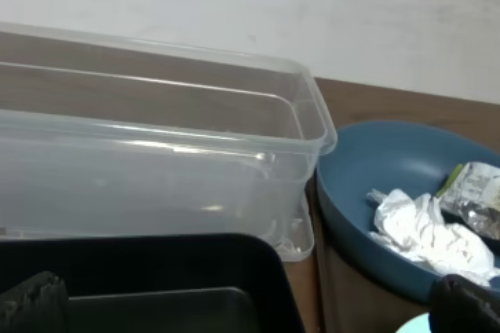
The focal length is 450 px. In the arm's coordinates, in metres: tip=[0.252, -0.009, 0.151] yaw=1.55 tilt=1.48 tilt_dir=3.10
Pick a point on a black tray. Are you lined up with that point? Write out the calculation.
Black tray: at (185, 319)
Where the gripper would land, going straight down: below the picture
Error right in the picture: about -0.011 m
Error up in the picture: about 0.109 m
Picture right, in the arm's axes = (cos(yaw), sin(yaw)) = (cos(1.55), sin(1.55)) = (0.021, 1.000)
Picture up, in the arm's axes = (-sin(yaw), cos(yaw)) = (-1.000, 0.021)
Move = error right * picture right + error up * picture up = -0.011 * (0.021, 1.000) + 0.109 * (-1.000, 0.021) = (-0.109, -0.009) m
Goal = tip + move = (0.252, -0.009) + (-0.109, -0.009) = (0.143, -0.018) m
Length of the move = sqrt((-0.109)^2 + (-0.009)^2) = 0.109 m
Lined up (within 0.02 m)? 0.109 >= 0.02, so no
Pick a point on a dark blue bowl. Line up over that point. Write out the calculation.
Dark blue bowl: at (393, 154)
Where the gripper would land, going straight down: below the picture
Error right in the picture: about 0.157 m
Error up in the picture: about 0.283 m
Picture right, in the arm's axes = (cos(yaw), sin(yaw)) = (cos(1.55), sin(1.55)) = (0.021, 1.000)
Picture up, in the arm's axes = (-sin(yaw), cos(yaw)) = (-1.000, 0.021)
Move = error right * picture right + error up * picture up = 0.157 * (0.021, 1.000) + 0.283 * (-1.000, 0.021) = (-0.280, 0.163) m
Goal = tip + move = (0.252, -0.009) + (-0.280, 0.163) = (-0.028, 0.154) m
Length of the move = sqrt((-0.280)^2 + 0.163^2) = 0.324 m
Lined up to begin with (within 0.02 m)? 0.324 >= 0.02, so no
